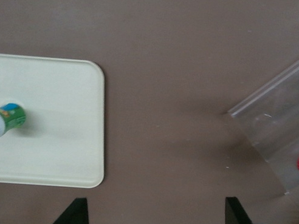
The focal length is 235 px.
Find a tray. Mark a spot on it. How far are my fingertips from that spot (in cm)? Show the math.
Where the fingertips would meet: pixel (157, 199), depth ~ 15.5 cm
Tray: pixel (66, 155), depth ~ 49.0 cm
Forward = object depth - fingertip depth = 49.0 - 15.5 = 33.5 cm
Right of the fingertips ~ -21.2 cm
Down from the fingertips ~ 2.3 cm
Straight-line distance = sqrt(forward**2 + right**2 + down**2) = sqrt(33.5**2 + (-21.2)**2 + 2.3**2) = 39.7 cm
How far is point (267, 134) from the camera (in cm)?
48.6
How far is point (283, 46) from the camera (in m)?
0.441
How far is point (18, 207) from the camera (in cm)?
52.3
